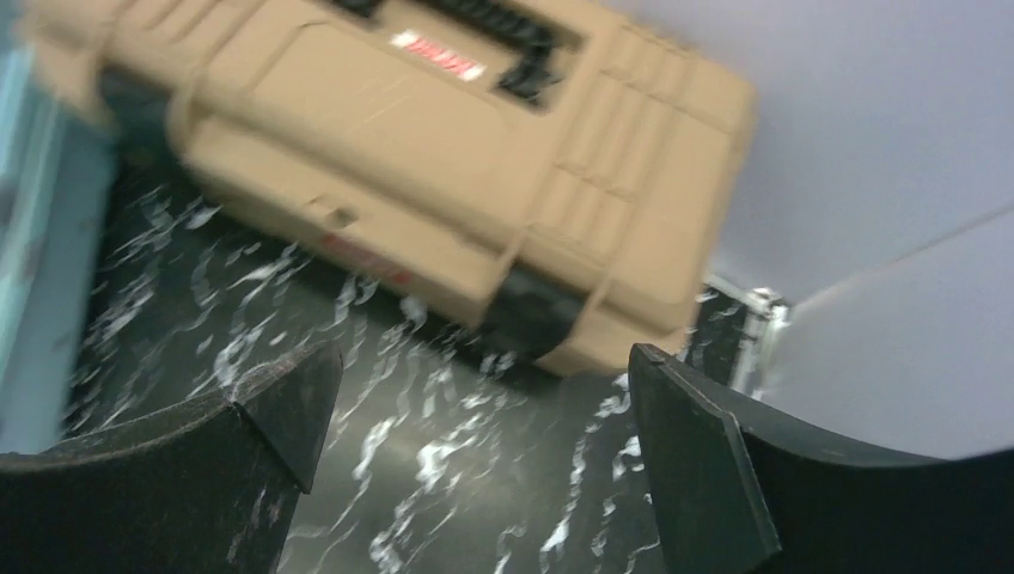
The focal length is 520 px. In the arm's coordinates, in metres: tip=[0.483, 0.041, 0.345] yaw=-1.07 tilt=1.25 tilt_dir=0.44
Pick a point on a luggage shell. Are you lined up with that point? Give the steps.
Luggage shell: pixel (523, 196)
Spot straight below the gripper: (427, 449)
Error right in the image ≈ 0.040 m
Error up in the image ≈ 0.123 m
Image right, in the arm's axes = (cos(yaw), sin(yaw)) = (cos(-1.07), sin(-1.07)) = (0.480, -0.877)
Image up, in the arm's axes = (-sin(yaw), cos(yaw)) = (0.877, 0.480)
Move = error right × image right + error up × image up = 0.040 × (0.480, -0.877) + 0.123 × (0.877, 0.480) = (0.127, 0.024) m
Target = tip + move = (0.483, 0.041) + (0.127, 0.024) = (0.610, 0.065) m
Length of the move = √(0.127² + 0.024²) = 0.129 m
Lined up (within 0.02 m)? 0.129 ≥ 0.02, so no
